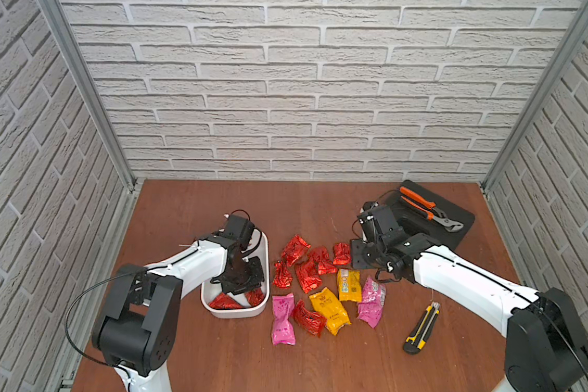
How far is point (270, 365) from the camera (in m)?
0.864
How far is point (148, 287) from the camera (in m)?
0.541
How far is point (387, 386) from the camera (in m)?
0.839
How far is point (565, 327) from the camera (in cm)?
47.3
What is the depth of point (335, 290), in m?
0.971
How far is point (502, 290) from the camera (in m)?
0.516
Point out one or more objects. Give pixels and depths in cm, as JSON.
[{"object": "pink tea bag", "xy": [283, 327], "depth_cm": 87.4}, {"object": "red tea bag under fingers", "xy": [320, 255], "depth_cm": 102.1}, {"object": "red tea bag in box", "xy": [295, 248], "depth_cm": 103.6}, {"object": "small red tea bag", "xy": [314, 323], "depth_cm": 89.2}, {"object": "red tea bag held", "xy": [281, 278], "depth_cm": 98.1}, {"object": "red tea bag box", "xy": [307, 272], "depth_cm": 98.7}]
